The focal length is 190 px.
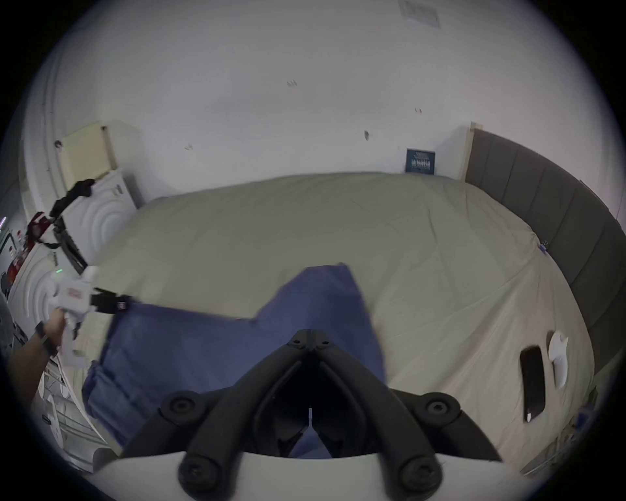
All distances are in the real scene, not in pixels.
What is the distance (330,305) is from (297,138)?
2.691 feet

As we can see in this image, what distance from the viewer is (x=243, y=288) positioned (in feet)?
1.125

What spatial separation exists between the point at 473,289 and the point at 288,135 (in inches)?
36.72

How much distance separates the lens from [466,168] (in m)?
0.724

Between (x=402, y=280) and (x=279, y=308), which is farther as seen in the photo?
(x=402, y=280)

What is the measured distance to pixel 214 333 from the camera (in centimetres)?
26.6

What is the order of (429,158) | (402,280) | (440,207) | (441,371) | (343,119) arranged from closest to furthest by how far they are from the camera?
1. (441,371)
2. (402,280)
3. (440,207)
4. (343,119)
5. (429,158)

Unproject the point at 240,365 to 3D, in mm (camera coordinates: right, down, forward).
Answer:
(-108, 170, 226)

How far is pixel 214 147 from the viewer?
2.682 feet

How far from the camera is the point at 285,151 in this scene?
33.13 inches

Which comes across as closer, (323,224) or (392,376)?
(392,376)

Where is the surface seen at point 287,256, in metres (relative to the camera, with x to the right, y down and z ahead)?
(-0.057, 0.013, 0.402)

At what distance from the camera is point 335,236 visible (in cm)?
44.2

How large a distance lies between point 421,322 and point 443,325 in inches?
1.63

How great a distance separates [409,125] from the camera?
0.704 meters

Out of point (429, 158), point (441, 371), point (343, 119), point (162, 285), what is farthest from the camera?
point (429, 158)

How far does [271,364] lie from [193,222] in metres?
0.677

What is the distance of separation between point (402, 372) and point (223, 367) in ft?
0.860

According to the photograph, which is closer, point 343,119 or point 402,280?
point 402,280

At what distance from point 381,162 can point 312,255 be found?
742 mm

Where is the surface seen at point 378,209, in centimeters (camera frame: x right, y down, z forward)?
(19.5, -12.3, 52.5)

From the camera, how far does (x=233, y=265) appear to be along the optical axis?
39.4cm

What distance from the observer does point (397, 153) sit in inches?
31.88
